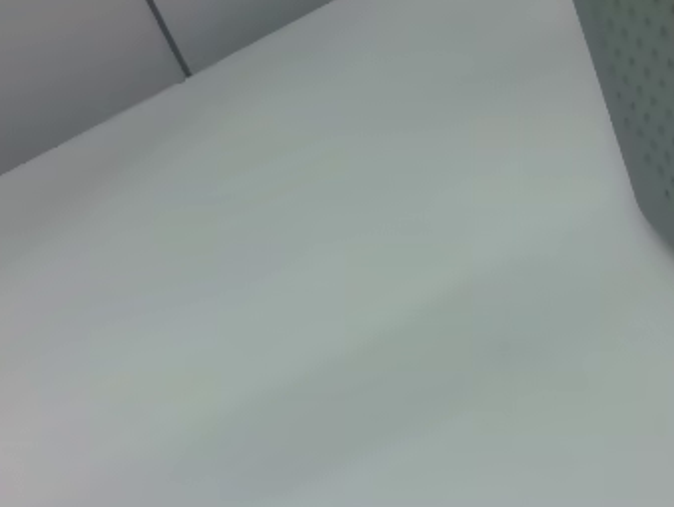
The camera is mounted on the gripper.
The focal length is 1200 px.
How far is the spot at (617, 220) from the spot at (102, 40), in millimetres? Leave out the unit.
429
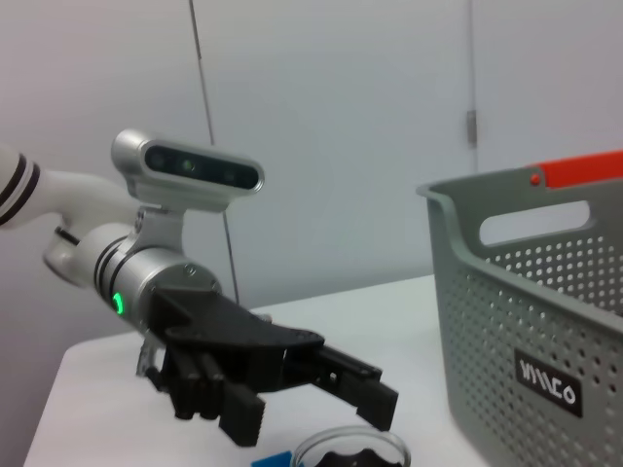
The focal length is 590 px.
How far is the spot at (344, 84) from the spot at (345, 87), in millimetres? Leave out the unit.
4
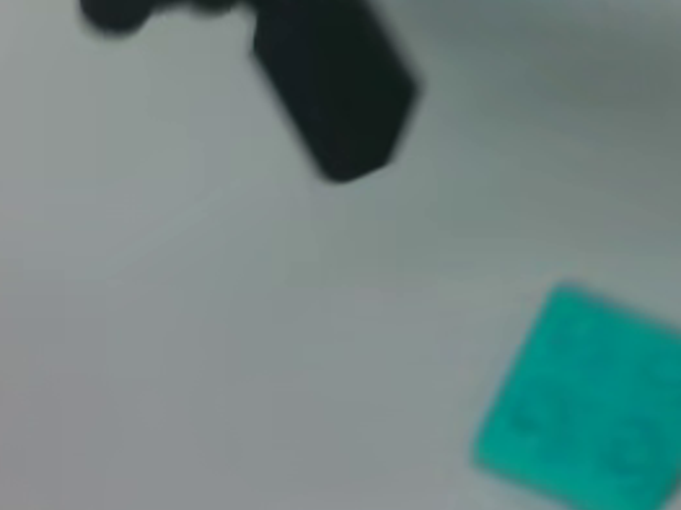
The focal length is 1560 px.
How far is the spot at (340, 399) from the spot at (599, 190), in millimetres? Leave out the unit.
58
